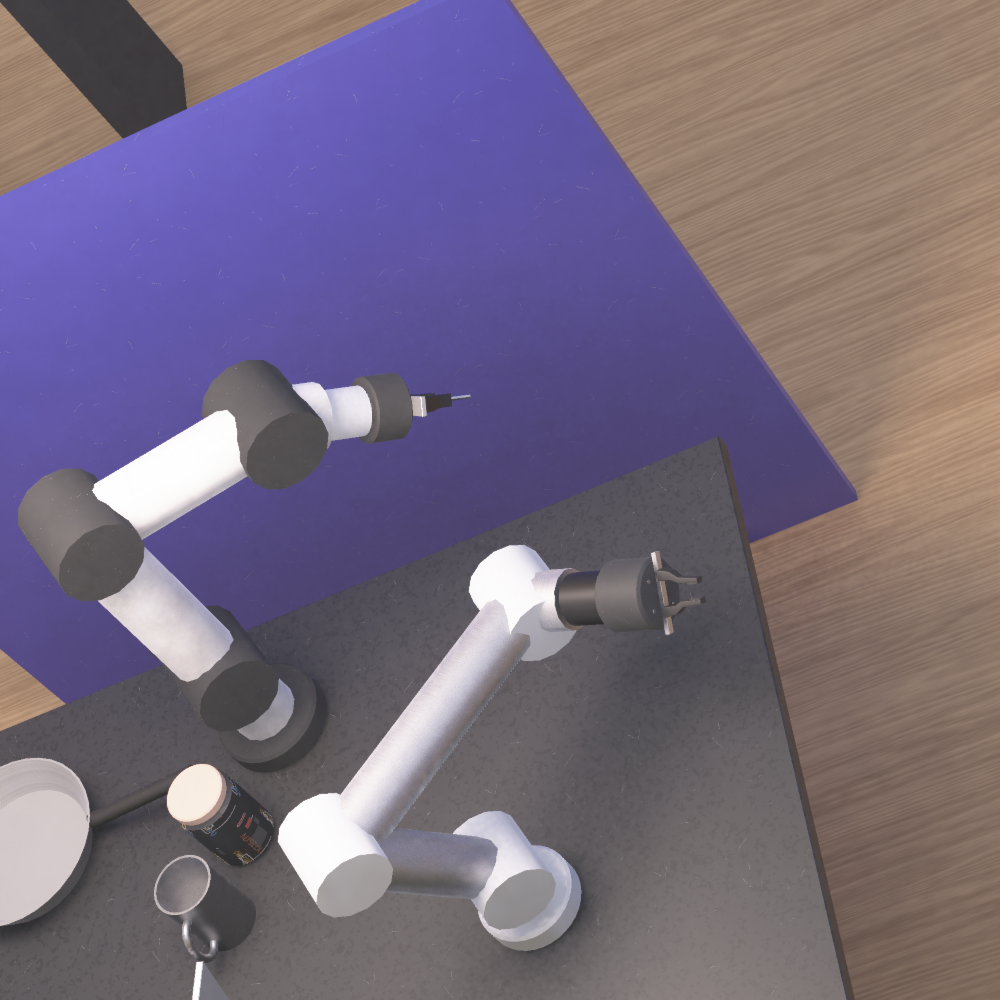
- What's the distance to the jar at pixel x=220, y=814 from the camera position?
- approx. 12.6 ft
- Straight-line distance, the mug at pixel x=204, y=906 to the jar at pixel x=220, y=814?
- approx. 0.4 ft
- Is the mug at pixel x=204, y=906 nearer than 20 ft to the camera or not?
- yes
- Along the viewing direction, how far away is the point at x=381, y=831?
- approx. 11.4 ft
- 24 ft: is the point at x=444, y=106 farther than that from the camera?
- no
- Checking: how far is the point at x=67, y=600 from the point at x=213, y=827?
- approx. 2.6 ft
- Is the point at x=944, y=862 less than 28 ft away from where the picture was taken?
- yes
- Work out how far the point at x=565, y=896 is from the point at x=444, y=106.
- approx. 3.2 ft
